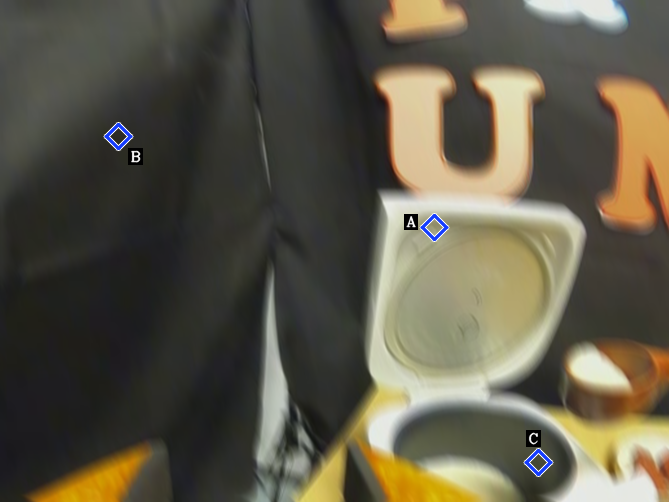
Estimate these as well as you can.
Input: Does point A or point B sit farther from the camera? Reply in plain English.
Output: I think point B.
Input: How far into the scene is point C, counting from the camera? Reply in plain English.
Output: 37.8 centimetres, roughly.
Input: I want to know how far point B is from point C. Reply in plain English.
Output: approx 75.8 centimetres
